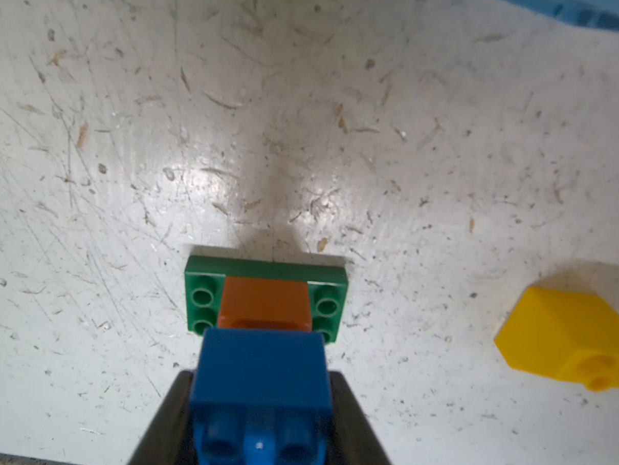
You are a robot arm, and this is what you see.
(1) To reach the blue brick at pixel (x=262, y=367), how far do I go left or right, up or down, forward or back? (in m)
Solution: right by 0.000 m, up by 0.017 m, back by 0.007 m
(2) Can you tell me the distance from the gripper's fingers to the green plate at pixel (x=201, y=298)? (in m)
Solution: 0.049 m
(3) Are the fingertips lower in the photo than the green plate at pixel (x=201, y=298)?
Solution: yes
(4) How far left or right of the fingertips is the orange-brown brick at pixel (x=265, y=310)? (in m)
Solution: right by 0.002 m
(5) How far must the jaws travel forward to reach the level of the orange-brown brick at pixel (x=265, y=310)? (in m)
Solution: 0.025 m
